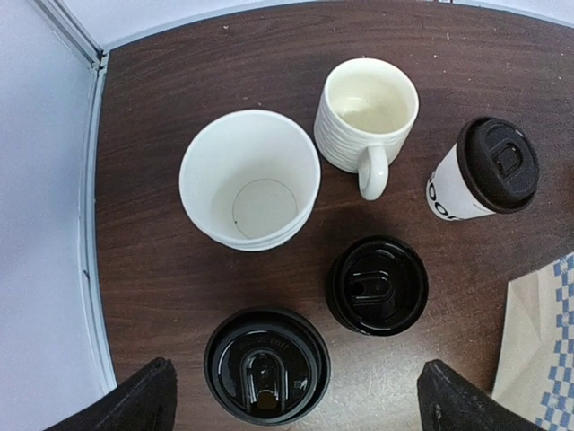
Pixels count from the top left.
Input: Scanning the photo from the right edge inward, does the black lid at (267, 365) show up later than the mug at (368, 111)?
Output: Yes
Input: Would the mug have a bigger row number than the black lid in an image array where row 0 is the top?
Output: No
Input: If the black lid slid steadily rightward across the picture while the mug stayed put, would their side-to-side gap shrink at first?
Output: Yes
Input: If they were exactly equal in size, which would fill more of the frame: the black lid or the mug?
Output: The black lid
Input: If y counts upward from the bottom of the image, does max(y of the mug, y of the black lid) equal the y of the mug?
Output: Yes
